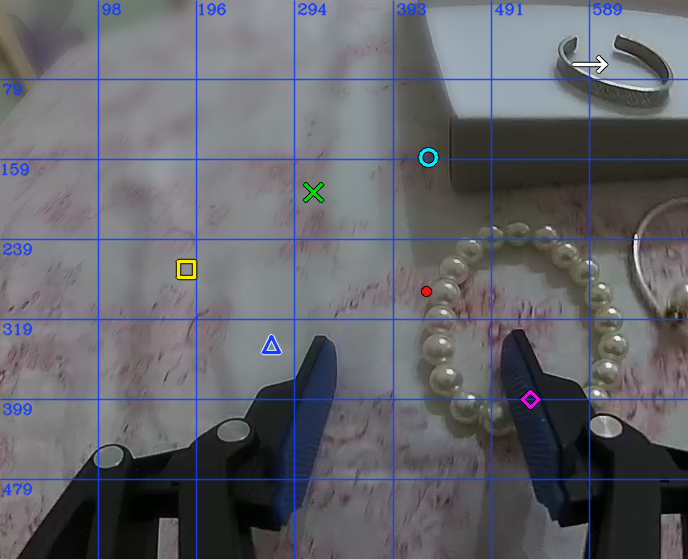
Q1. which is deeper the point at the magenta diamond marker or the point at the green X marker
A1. point at the green X marker

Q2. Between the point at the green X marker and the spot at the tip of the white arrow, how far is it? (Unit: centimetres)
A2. 18

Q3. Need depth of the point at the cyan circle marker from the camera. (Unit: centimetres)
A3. 17

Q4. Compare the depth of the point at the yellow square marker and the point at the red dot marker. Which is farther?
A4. point at the yellow square marker

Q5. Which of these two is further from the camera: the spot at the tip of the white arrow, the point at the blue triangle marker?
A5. spot at the tip of the white arrow

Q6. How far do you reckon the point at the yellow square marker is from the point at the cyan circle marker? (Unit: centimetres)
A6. 11

